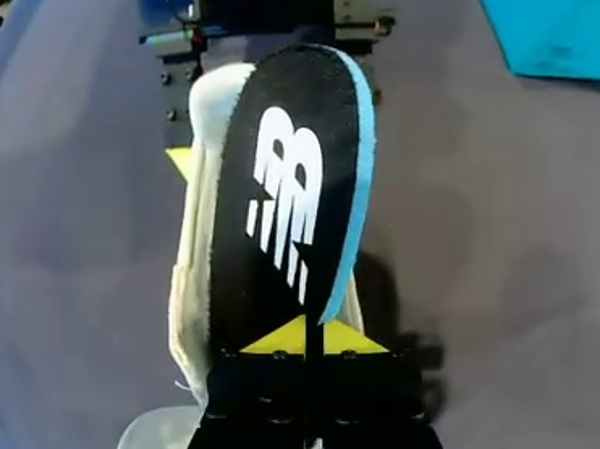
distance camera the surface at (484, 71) roughly 22.0 cm
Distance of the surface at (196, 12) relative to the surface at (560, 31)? roughly 23.1 cm
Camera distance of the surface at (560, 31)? roughly 14.9 cm
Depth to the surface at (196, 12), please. roughly 14.6 cm
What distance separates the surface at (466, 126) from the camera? roughly 21.8 cm
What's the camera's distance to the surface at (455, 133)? roughly 21.8 cm
